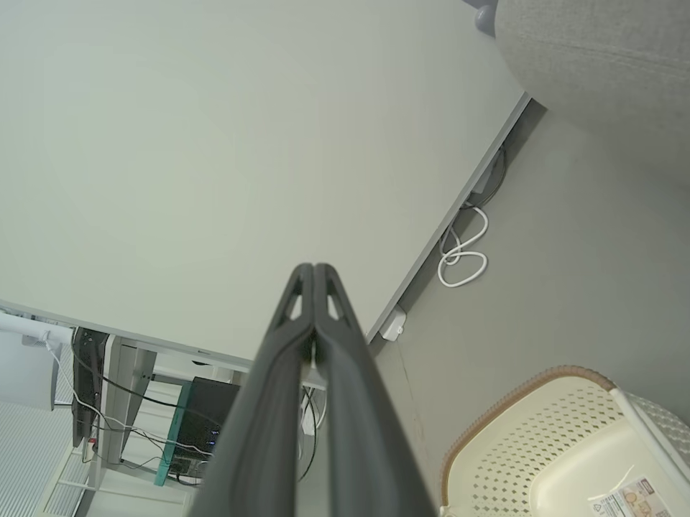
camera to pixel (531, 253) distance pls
668 millimetres.

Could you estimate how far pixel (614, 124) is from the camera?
270 millimetres.

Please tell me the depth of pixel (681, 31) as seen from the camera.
175 millimetres.

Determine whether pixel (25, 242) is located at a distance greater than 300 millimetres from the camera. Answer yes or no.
Yes.

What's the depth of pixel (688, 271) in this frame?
437 millimetres.

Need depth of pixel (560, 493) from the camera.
480 millimetres.

